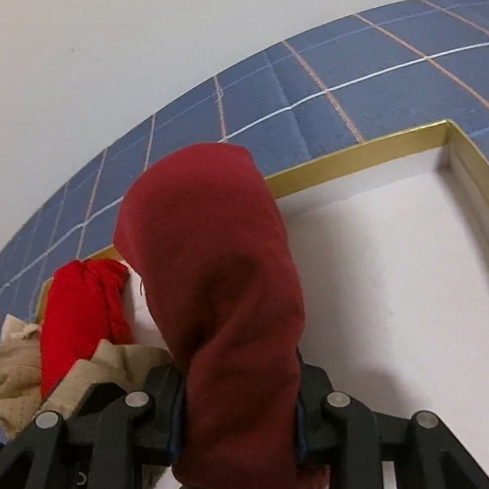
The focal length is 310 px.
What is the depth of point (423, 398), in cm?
11.3
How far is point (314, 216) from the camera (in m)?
0.194
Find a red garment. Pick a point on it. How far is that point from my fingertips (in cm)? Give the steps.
Where the fingertips would meet: pixel (235, 346), depth ≈ 12.9 cm
Red garment: pixel (200, 230), depth ≈ 8.7 cm
Forward = object depth - fingertip depth = 8.7 - 12.9 = -4.2 cm
Right of the fingertips ≈ -1.0 cm
Down from the fingertips ≈ -4.6 cm
Distance = sqrt(forward^2 + right^2 + down^2) = sqrt((-4.2)^2 + (-1.0)^2 + (-4.6)^2) = 6.3 cm
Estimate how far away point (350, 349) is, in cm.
14.5
